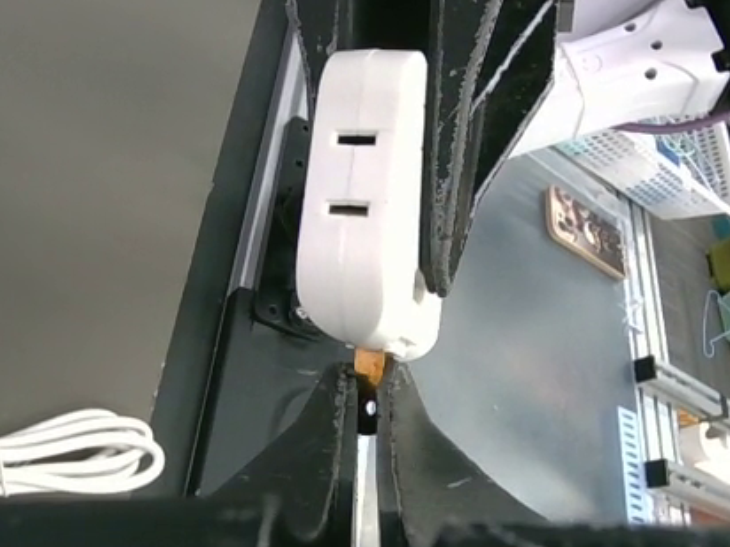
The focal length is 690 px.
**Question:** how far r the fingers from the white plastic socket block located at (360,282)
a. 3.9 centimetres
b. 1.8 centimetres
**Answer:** a

